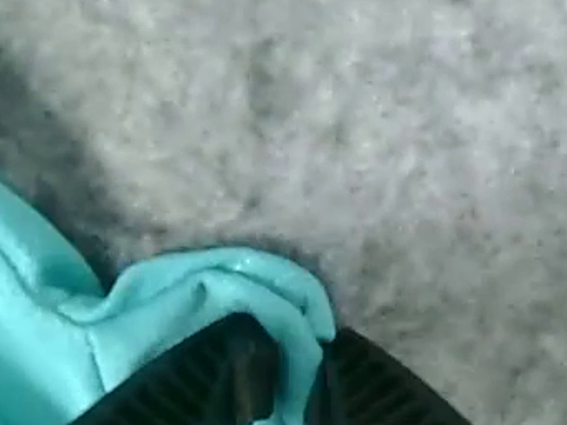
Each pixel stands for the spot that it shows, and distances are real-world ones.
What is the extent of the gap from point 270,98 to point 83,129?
1.07 inches

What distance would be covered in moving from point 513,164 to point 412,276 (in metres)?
0.023

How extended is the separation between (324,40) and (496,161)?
3.1cm

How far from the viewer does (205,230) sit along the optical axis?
0.114 m

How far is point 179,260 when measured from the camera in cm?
11.3

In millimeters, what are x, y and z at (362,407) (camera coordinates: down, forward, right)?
(27, 102, 11)

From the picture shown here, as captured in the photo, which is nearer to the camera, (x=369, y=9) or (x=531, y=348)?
(x=369, y=9)

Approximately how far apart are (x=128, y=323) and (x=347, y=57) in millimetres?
51

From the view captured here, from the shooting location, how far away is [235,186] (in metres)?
0.111

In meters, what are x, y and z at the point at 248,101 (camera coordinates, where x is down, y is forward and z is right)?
(-0.016, 0.105, -0.005)

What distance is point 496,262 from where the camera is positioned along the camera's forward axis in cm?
11.4

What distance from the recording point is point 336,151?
108mm

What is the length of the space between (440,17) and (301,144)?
0.026 metres

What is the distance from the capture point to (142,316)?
0.373 feet

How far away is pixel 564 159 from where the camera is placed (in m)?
0.106

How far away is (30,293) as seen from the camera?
0.111 m

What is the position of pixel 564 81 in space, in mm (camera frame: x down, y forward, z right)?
(-18, 101, 39)

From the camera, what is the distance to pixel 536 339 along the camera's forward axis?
0.120 metres

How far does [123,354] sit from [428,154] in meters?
0.055
